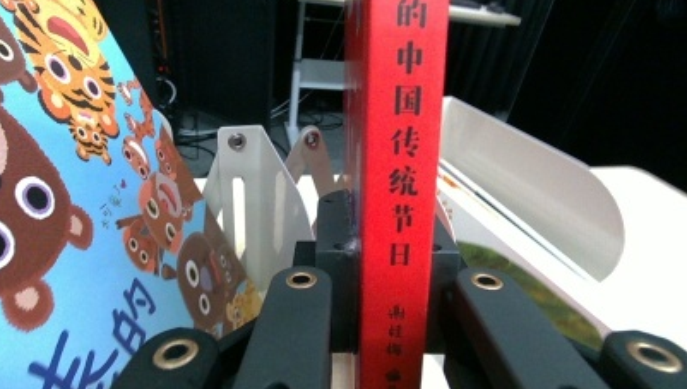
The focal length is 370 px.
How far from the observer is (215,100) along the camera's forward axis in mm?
2051

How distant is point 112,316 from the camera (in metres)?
0.110

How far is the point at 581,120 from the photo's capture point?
146.6cm

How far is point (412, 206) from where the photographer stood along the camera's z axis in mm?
63

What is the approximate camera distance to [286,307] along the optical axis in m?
0.065

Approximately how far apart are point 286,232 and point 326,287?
0.132 m

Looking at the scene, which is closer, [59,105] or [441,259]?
[441,259]

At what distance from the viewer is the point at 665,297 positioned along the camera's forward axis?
0.373m

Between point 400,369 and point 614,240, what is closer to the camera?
point 400,369

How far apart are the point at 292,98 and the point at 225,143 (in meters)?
2.091

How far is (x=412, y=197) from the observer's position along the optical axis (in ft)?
0.205

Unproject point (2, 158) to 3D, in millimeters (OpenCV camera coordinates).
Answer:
(-83, -9, 88)

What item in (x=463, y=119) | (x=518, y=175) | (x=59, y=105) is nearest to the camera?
(x=59, y=105)

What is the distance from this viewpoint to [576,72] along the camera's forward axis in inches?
56.86

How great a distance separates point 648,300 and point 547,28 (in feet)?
4.761

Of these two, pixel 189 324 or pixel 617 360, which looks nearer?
pixel 617 360

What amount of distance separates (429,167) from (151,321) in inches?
4.57

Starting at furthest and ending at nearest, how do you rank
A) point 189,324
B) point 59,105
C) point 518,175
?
1. point 518,175
2. point 189,324
3. point 59,105

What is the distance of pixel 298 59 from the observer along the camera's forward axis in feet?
7.264

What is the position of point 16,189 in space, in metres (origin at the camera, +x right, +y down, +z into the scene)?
(-0.081, -0.001, 0.090)

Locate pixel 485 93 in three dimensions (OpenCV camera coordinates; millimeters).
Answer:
(701, -499, 1847)

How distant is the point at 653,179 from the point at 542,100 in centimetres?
107.9

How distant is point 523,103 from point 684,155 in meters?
0.591
